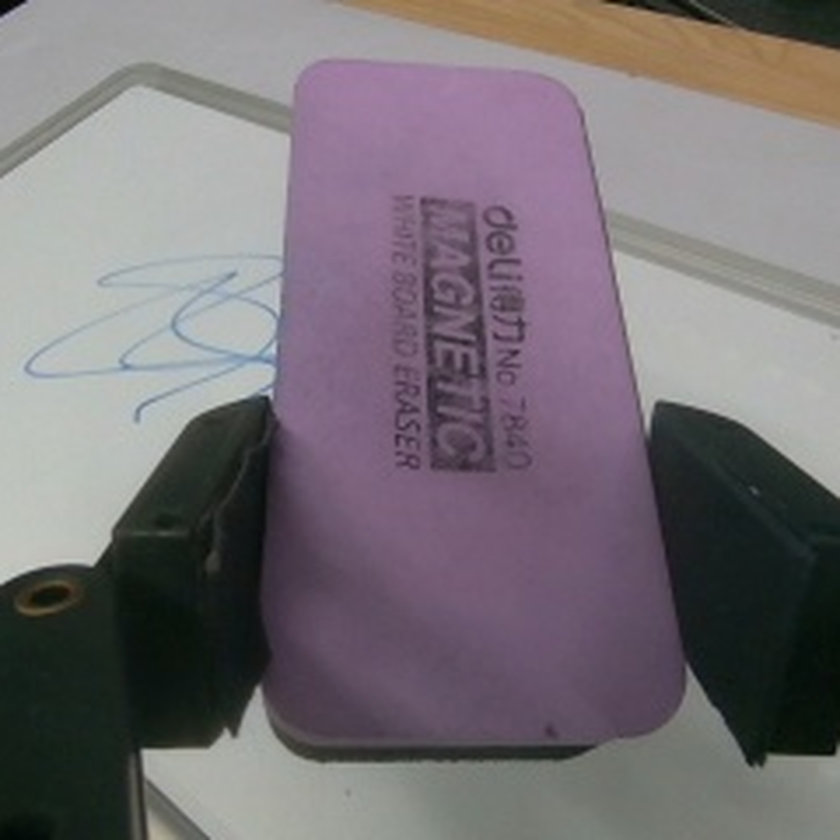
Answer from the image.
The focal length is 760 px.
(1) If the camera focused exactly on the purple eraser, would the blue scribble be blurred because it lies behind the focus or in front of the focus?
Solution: behind the focus
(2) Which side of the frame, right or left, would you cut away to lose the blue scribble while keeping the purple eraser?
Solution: left
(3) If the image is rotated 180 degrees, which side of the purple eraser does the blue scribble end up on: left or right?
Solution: right
